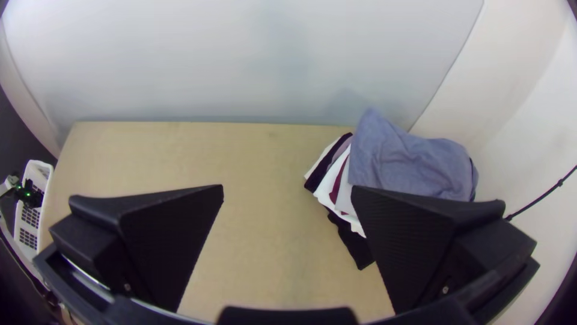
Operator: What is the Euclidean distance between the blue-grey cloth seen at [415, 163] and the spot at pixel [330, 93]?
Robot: ~351 millimetres
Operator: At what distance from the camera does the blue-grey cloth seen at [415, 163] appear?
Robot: ~334 millimetres
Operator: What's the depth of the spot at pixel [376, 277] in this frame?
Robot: ~371 millimetres
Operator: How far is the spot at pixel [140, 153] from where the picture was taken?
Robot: ~500 millimetres
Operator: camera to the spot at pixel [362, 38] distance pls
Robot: ~462 millimetres
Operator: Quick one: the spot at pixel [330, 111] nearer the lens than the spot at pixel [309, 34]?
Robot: no
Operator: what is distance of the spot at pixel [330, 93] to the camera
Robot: ~614 millimetres
